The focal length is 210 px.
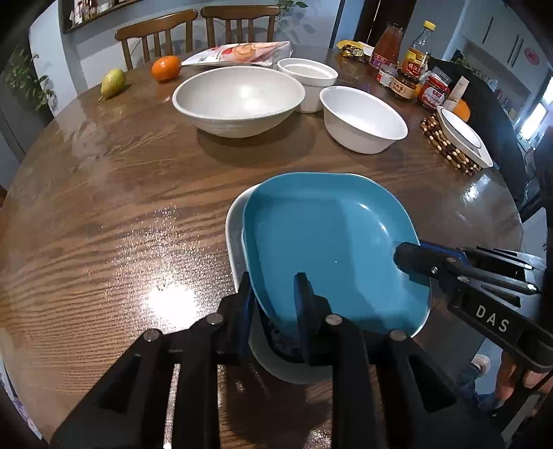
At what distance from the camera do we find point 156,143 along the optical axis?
0.212 metres

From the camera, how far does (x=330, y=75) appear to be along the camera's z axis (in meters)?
0.240

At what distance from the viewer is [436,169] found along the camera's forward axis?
25.9 cm

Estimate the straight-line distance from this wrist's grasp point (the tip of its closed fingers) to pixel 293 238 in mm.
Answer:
35

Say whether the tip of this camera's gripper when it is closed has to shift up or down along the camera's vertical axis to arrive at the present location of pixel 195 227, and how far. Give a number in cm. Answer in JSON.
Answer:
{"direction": "up", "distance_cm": 3.4}

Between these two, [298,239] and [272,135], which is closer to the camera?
[298,239]

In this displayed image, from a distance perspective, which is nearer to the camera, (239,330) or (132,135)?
(239,330)

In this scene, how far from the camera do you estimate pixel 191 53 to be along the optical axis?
1.311 feet

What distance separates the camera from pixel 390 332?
67 millimetres

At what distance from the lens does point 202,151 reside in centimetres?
21.1

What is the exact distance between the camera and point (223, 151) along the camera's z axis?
0.212m

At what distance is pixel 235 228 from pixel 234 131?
94mm

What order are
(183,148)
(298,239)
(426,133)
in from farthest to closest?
(426,133) → (183,148) → (298,239)

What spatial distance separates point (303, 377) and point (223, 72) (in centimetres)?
32.2

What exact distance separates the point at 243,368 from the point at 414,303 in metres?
0.133

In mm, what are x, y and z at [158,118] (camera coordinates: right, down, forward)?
(-170, -152, 237)

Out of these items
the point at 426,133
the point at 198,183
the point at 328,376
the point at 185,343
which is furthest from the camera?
the point at 426,133

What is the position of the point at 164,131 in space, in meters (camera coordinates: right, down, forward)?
(-0.145, -0.122, 0.224)

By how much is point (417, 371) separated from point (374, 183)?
0.143 meters

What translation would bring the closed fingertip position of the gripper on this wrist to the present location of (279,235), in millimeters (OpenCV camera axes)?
(1, -28, 19)

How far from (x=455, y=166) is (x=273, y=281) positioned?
0.389 m

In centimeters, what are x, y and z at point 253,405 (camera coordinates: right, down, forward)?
(-1.7, 12.5, 10.7)

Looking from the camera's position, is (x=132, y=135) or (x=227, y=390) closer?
(x=227, y=390)

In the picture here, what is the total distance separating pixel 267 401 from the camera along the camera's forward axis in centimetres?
11.0

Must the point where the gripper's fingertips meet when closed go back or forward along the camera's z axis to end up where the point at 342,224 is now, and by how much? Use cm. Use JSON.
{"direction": "forward", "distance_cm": 3.2}

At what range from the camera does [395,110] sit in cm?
33.7

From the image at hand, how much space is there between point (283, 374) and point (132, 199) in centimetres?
19.8
